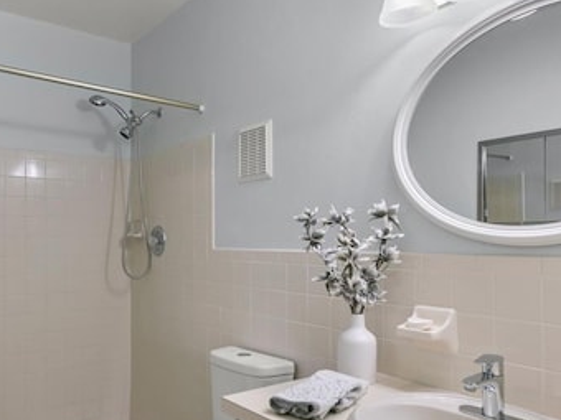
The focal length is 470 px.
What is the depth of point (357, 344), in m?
1.344
